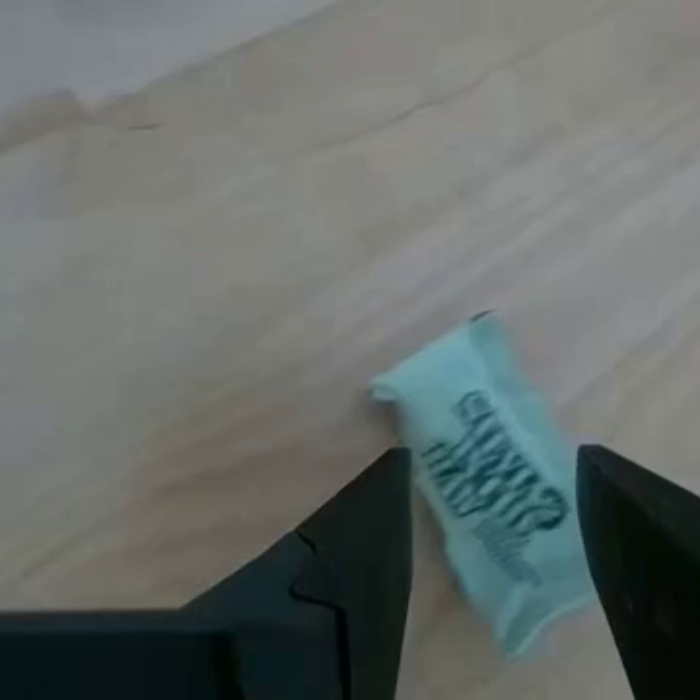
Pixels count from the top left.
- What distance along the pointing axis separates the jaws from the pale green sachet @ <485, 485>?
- The pale green sachet @ <485, 485> is 9 millimeters ahead.
